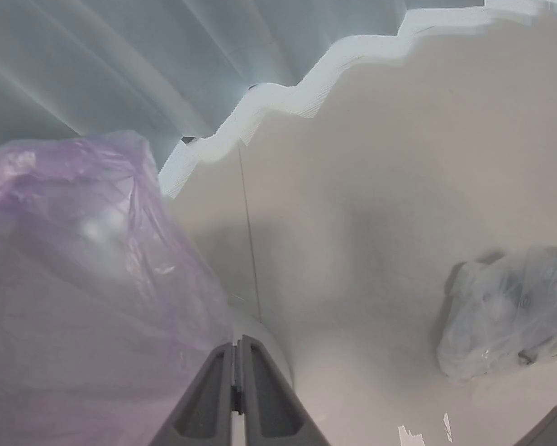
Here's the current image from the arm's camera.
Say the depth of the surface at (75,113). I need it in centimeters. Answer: 32.3 cm
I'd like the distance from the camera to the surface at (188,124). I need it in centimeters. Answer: 41.7 cm
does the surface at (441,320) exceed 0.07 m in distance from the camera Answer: yes
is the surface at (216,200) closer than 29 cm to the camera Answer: no
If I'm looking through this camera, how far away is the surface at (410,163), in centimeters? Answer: 25.8 cm
